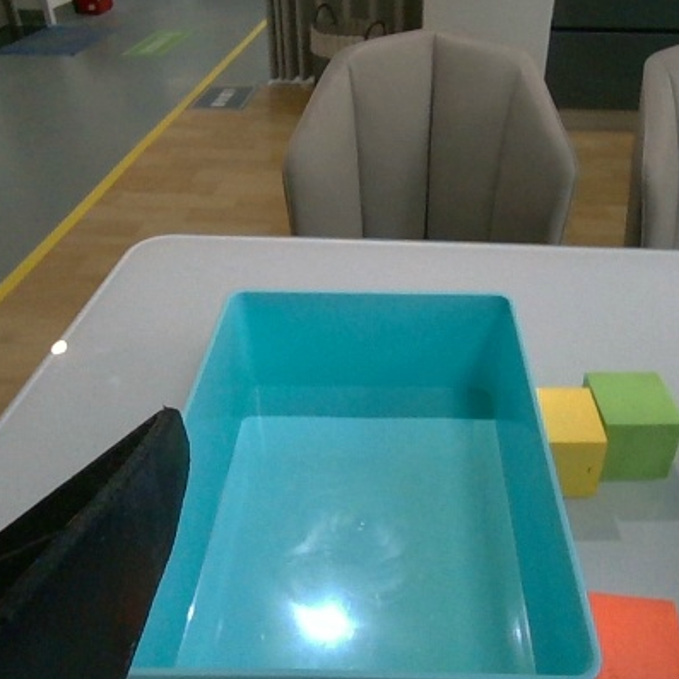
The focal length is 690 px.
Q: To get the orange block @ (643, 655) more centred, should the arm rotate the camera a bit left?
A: No.
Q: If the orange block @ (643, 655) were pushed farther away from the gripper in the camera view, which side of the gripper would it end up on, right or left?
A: Right.
